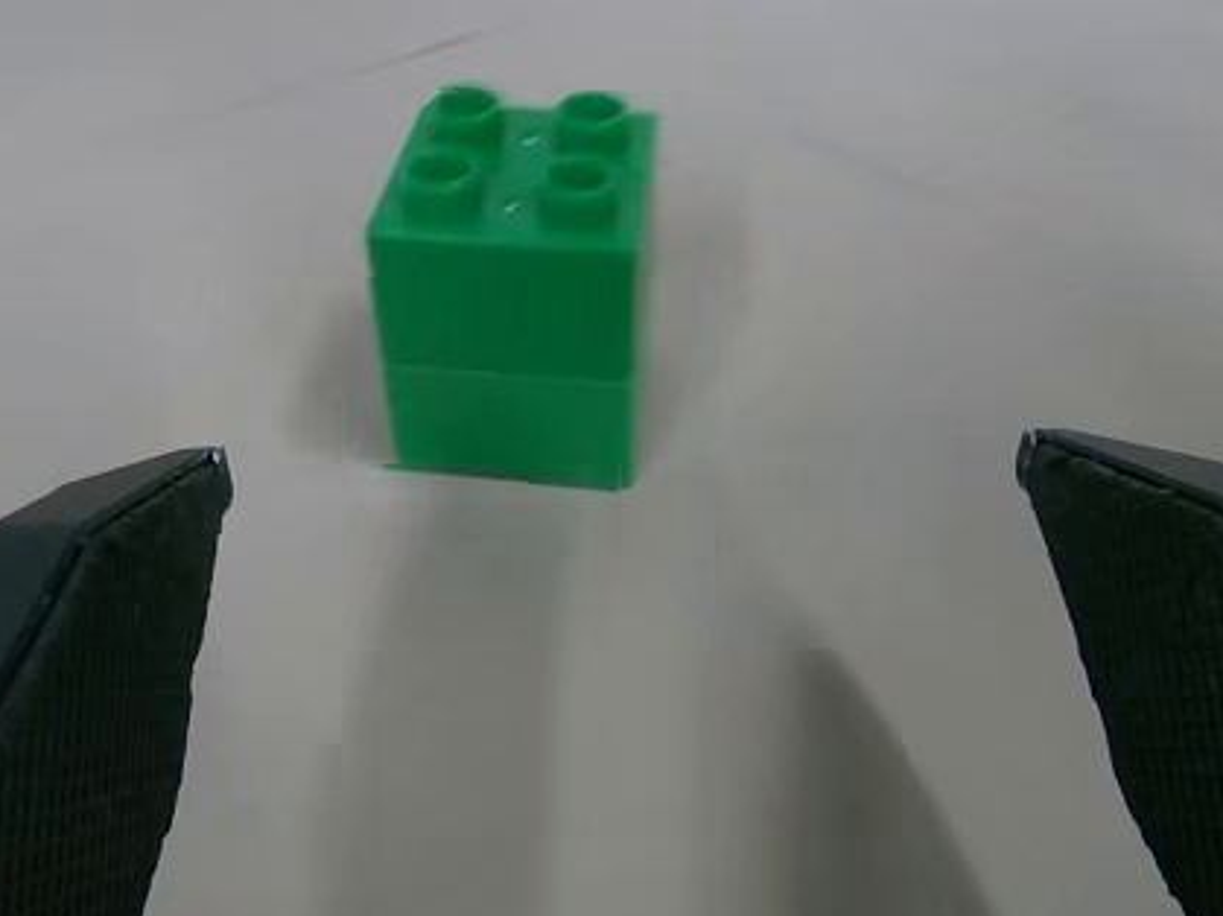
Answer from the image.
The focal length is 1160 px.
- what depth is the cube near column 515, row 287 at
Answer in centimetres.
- 13.2 centimetres.
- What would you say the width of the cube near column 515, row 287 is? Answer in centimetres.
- 3.1 centimetres.
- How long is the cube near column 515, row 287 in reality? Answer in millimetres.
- 48 millimetres.
